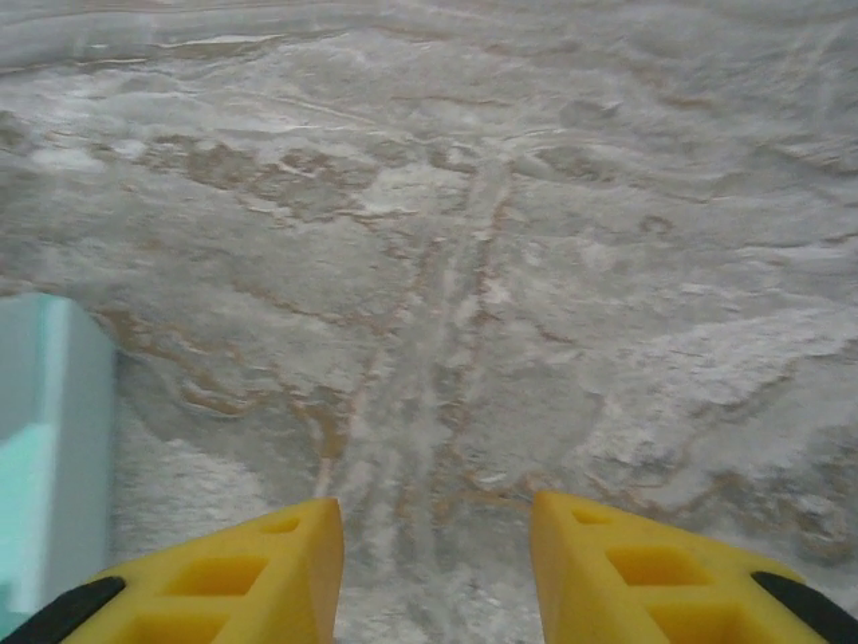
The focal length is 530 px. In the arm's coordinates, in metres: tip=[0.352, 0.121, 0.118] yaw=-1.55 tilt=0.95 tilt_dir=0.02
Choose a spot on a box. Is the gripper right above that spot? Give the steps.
Box: at (46, 443)
Where the gripper would land: (437, 567)
Error right in the image: about -0.119 m
Error up in the image: about 0.032 m
Image right, in the arm's axes = (cos(yaw), sin(yaw)) = (cos(-1.55), sin(-1.55)) = (0.021, -1.000)
Image up, in the arm's axes = (-sin(yaw), cos(yaw)) = (1.000, 0.021)
Move = error right * image right + error up * image up = -0.119 * (0.021, -1.000) + 0.032 * (1.000, 0.021) = (0.030, 0.120) m
Target = tip + move = (0.352, 0.121) + (0.030, 0.120) = (0.382, 0.241) m
Distance to move = sqrt(0.030^2 + 0.120^2) = 0.124 m
Lined up (within 0.02 m)? 0.124 >= 0.02, so no
